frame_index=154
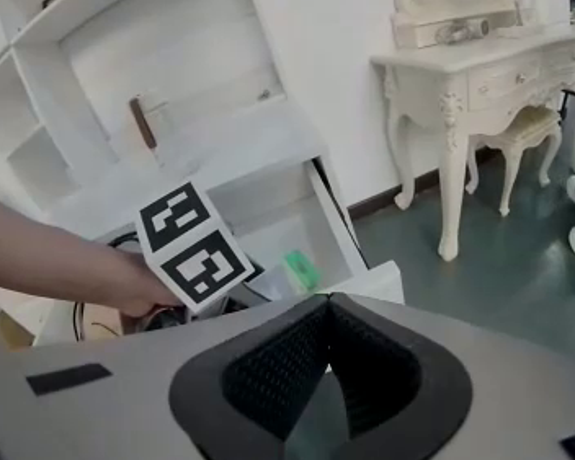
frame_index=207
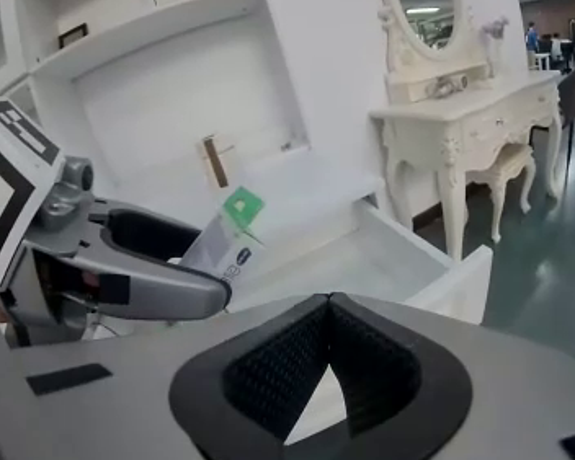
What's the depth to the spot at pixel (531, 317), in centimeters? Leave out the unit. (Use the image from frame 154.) 59.8
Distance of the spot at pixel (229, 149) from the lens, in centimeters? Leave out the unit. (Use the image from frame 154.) 46.7
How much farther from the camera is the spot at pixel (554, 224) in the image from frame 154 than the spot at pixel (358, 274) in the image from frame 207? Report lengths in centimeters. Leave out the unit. 26.7
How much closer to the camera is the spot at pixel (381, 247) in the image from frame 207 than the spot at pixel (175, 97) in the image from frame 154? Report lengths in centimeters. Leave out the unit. 32.9
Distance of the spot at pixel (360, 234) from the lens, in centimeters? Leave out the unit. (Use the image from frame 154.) 114.7
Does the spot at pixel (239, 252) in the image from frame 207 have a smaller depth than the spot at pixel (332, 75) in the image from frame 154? Yep.
